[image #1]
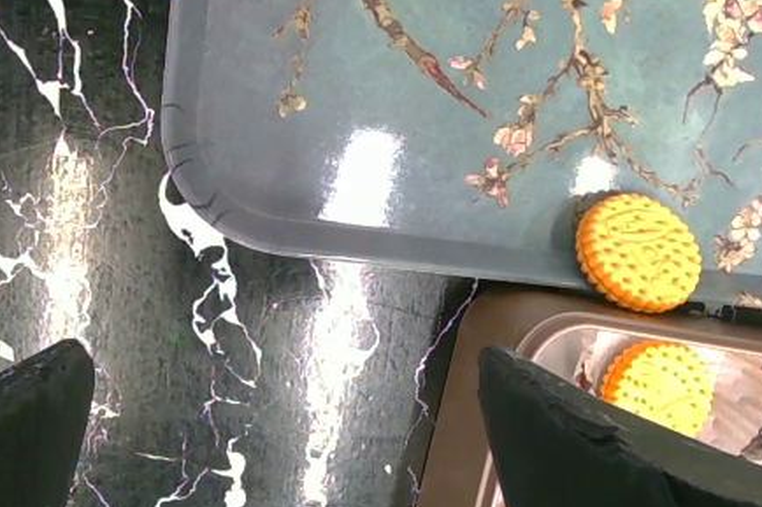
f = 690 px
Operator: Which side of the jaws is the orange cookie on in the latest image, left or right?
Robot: right
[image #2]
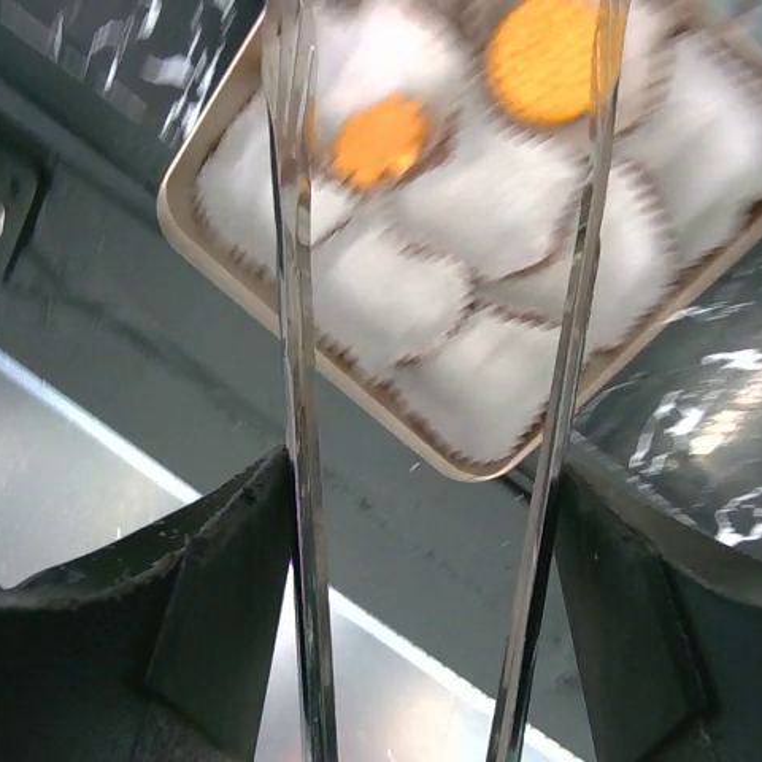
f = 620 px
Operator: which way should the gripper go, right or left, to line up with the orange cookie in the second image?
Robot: right
